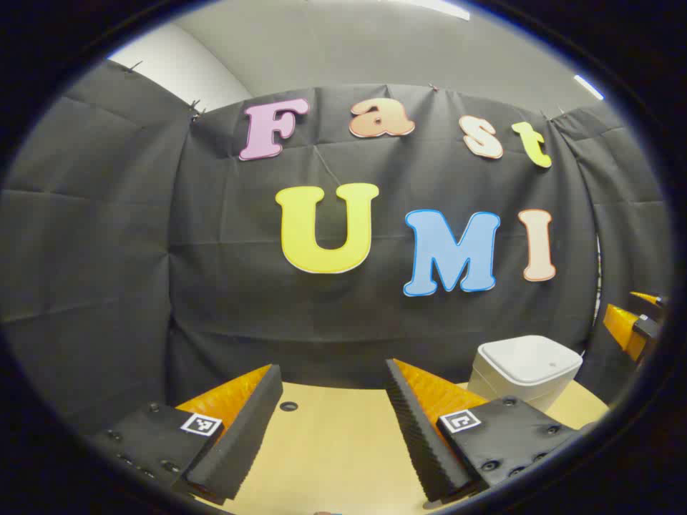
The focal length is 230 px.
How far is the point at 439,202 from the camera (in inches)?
29.66

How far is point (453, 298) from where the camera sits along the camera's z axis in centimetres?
74.2

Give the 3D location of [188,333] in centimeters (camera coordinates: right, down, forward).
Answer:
(-66.5, 36.7, 77.3)

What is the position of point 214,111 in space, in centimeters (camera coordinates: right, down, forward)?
(-66.9, -90.0, 84.2)

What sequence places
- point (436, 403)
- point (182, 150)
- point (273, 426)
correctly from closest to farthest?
1. point (436, 403)
2. point (273, 426)
3. point (182, 150)

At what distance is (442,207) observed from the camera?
29.62 inches

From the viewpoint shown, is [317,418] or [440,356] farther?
[440,356]

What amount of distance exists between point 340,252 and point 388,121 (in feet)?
2.13

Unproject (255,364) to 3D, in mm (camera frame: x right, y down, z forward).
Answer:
(-342, 476, 764)

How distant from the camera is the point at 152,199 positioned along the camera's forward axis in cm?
70.9

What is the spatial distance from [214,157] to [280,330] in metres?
0.89

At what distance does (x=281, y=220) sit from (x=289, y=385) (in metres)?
0.69

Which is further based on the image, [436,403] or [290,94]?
[290,94]

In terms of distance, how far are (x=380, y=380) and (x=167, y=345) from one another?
944mm

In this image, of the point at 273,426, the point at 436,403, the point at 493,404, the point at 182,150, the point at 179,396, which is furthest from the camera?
the point at 182,150

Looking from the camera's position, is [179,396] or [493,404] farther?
[179,396]

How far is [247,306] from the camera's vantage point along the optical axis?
30.54 inches

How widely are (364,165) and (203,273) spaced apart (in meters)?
0.78

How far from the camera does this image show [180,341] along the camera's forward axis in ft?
2.51

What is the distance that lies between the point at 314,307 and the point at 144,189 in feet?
2.99

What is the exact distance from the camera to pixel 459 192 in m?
0.76

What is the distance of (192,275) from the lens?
0.79m

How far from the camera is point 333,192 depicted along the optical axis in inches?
30.67
